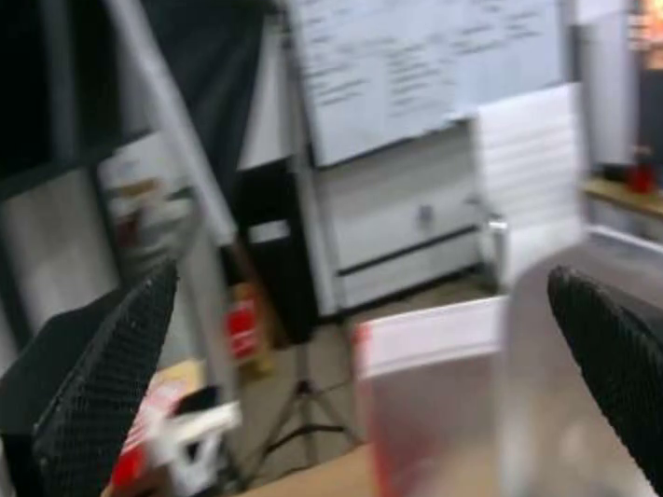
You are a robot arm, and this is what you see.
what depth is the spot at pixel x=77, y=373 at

8 cm

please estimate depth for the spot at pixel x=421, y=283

282 cm

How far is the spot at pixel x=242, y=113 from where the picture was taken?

122 cm

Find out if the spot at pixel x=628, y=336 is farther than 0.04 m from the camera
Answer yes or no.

yes

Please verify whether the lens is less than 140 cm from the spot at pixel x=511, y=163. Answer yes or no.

no

